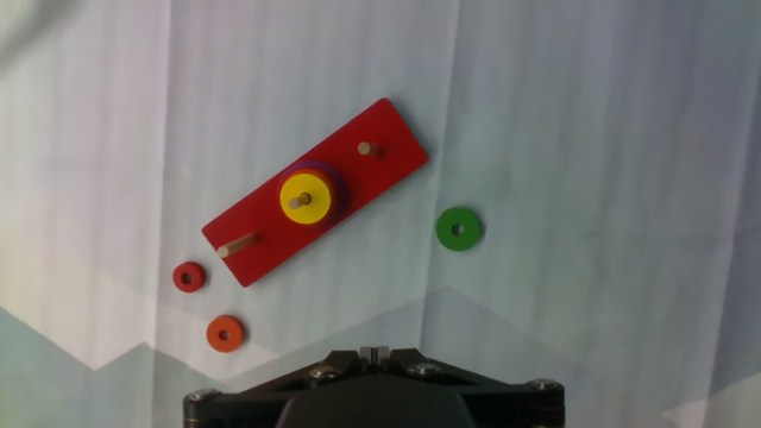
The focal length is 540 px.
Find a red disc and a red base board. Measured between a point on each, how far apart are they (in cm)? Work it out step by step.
Red disc: at (188, 277), depth: about 43.8 cm
Red base board: at (369, 172), depth: about 40.5 cm
Offset in the image plane: about 17.0 cm
Depth offset = 43.8 - 40.5 = 3.3 cm
Straight-line distance = sqrt(offset in the image plane^2 + depth offset^2) = sqrt(17.0^2 + 3.3^2) = 17.3 cm
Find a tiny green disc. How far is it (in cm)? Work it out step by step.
Location: (458, 225)
Opposite edges: (436, 228), (480, 228)
Size in the image = 480 - 436 = 44 px
Real size: about 3.4 cm
Distance from the camera = focal length * real size / size in the image = 540 * 3.4 / 44 = 41.7 cm
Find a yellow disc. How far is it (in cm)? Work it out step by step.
Location: (304, 183)
Opposite edges: (287, 179), (324, 216)
Size in the image = sqrt((324 - 287)^2 + (216 - 179)^2) = 52 px
Real size: about 3.7 cm
Distance from the camera = focal length * real size / size in the image = 540 * 3.7 / 52 = 38.4 cm
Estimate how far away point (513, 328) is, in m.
0.423
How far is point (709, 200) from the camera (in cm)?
40.2
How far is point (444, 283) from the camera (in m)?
0.423
